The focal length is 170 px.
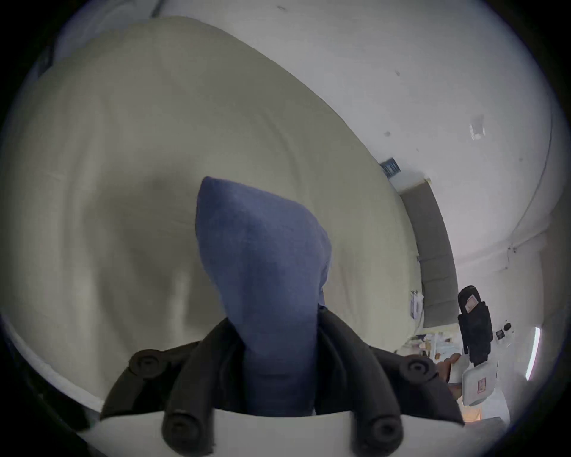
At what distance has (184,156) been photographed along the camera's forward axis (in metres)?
0.173

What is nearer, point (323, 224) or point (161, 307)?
point (161, 307)

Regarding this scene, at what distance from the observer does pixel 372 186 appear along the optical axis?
650 millimetres

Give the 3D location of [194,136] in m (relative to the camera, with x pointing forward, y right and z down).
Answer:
(0.188, -0.126, -0.128)

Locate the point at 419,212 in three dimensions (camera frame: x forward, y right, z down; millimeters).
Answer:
(1064, 1056, -131)

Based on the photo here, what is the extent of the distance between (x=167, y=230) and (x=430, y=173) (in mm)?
1741

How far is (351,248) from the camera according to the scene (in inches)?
14.38

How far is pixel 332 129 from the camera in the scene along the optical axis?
575 mm

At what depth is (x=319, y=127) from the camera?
48.4 cm

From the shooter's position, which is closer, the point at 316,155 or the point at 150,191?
the point at 150,191

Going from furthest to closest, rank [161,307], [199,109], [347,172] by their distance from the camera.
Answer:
[347,172]
[199,109]
[161,307]

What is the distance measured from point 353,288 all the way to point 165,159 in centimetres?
40.0

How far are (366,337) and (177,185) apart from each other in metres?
0.481

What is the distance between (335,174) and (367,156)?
1.954ft

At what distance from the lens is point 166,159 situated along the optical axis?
157mm

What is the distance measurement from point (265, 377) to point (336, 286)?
0.850 feet

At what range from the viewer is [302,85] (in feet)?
2.019

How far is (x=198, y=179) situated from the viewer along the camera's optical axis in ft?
0.592

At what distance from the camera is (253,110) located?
0.934 ft

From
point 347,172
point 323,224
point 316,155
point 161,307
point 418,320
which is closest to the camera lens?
point 161,307

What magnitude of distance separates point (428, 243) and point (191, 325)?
1.385 m

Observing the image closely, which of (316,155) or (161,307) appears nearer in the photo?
(161,307)

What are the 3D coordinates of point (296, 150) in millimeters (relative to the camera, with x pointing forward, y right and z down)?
(334, 21, -167)
